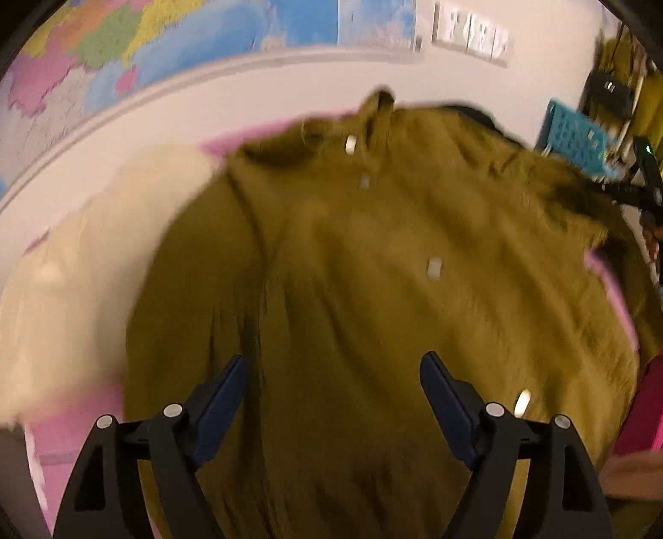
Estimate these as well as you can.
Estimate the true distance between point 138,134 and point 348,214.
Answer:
28.7 cm.
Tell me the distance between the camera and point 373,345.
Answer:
17.5 cm.
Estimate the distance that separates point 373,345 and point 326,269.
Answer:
7.1 cm.
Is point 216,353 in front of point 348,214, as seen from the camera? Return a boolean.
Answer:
True
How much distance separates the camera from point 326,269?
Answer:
21.1 cm.
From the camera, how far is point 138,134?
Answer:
23.5 cm.
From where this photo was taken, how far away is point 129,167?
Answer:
20.5 cm.
